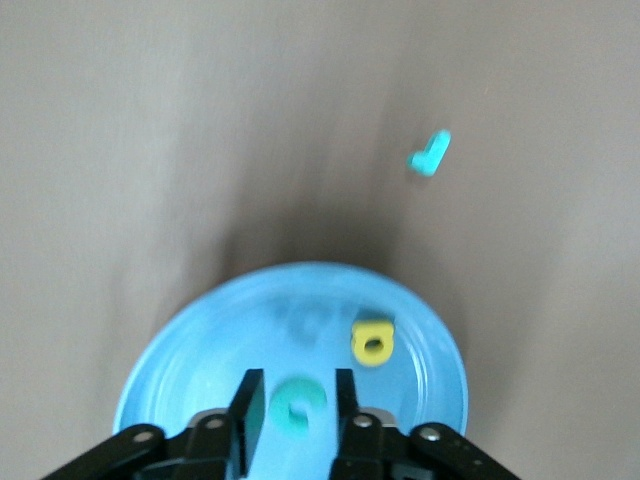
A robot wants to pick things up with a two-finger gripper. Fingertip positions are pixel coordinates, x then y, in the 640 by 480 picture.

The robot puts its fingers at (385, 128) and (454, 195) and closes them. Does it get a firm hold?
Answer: Yes

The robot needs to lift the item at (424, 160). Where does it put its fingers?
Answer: [[411, 131], [448, 176]]

